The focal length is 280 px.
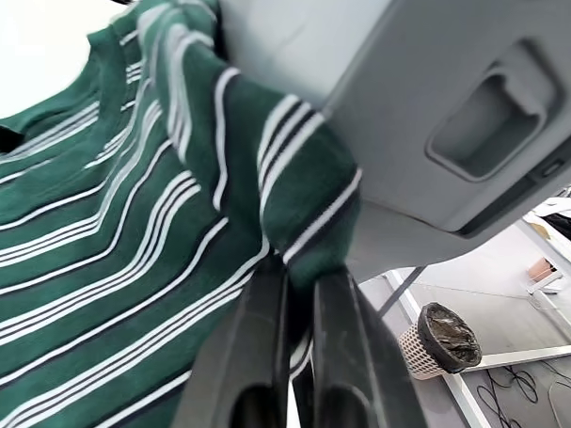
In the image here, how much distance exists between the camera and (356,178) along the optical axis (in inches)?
2.81

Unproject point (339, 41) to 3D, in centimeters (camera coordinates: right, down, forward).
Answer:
(1.5, -4.7, 8.1)

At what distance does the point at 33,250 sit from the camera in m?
0.13

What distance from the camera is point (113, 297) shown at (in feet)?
0.36

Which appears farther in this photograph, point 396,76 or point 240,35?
point 240,35

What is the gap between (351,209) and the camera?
0.07 m

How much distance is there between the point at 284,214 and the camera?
0.239 ft

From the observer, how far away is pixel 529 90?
0.09 metres

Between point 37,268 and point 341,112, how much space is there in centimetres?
14.0

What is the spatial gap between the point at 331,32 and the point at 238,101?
3.2 centimetres

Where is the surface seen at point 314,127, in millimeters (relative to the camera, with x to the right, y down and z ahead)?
(7, -21, 70)

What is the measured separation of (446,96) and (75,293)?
0.15 metres

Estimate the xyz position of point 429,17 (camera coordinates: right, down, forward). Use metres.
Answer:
(0.036, -0.049, 0.073)

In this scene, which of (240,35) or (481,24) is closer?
(481,24)

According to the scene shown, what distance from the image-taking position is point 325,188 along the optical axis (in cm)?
7.0

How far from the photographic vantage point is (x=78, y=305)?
0.354 feet

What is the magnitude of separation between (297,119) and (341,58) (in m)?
0.03

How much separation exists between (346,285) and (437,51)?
0.219 ft

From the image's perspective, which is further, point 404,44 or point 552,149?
point 552,149

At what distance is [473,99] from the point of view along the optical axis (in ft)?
0.30

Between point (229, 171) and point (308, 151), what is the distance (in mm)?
42
